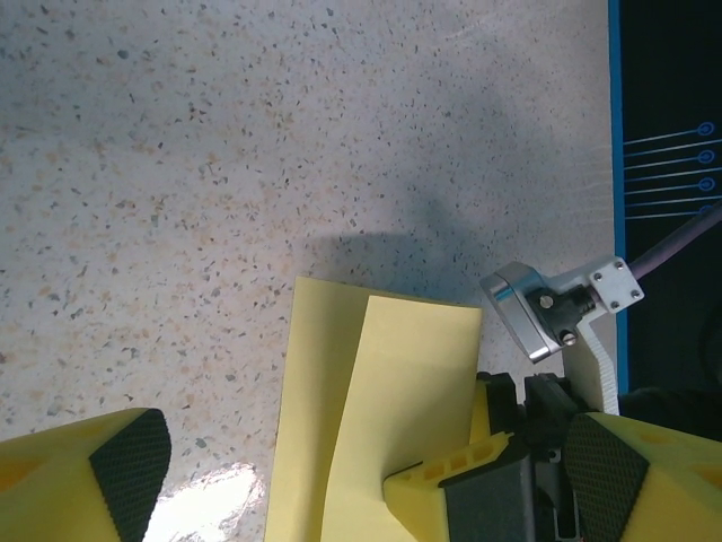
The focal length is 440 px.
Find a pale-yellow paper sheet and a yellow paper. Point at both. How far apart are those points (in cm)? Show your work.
Pale-yellow paper sheet: pixel (399, 356), depth ≈ 19.8 cm
Yellow paper: pixel (407, 411), depth ≈ 20.3 cm
Difference in the image plane ≈ 2.7 cm
Depth difference = 20.3 - 19.8 = 0.5 cm
Straight-line distance = √(difference in the image plane² + depth difference²) = √(2.7² + 0.5²) = 2.7 cm
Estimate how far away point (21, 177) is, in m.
0.130
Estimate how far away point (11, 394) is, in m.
0.128
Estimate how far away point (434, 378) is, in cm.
20.4
